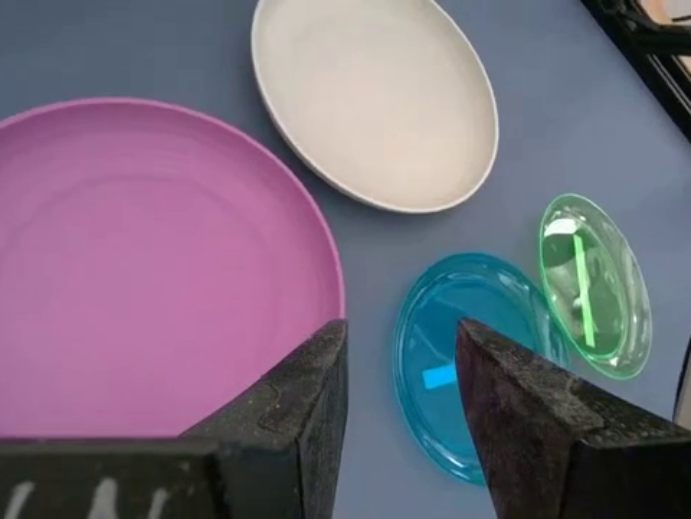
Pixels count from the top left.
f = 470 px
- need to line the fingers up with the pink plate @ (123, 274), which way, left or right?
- left
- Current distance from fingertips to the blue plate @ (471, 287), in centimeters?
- 22.6 cm
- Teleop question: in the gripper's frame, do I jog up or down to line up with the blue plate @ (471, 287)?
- down
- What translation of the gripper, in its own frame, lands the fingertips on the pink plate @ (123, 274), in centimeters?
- left by 12.6 cm / down by 2.4 cm / forward by 10.9 cm
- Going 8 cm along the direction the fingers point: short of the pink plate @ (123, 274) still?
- yes
